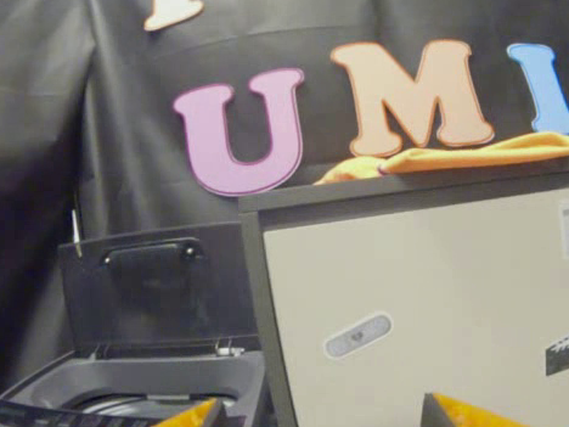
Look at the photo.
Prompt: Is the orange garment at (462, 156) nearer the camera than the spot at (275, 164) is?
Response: Yes.

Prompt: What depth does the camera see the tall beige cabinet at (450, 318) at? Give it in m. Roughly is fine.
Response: 0.28 meters.

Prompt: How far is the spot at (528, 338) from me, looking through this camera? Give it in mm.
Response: 274 millimeters.

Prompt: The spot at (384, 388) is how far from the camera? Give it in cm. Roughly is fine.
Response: 28 centimeters.

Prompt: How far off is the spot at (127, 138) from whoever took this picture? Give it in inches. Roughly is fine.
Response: 34 inches.

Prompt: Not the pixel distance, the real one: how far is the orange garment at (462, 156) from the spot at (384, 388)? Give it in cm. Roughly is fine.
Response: 21 centimeters.

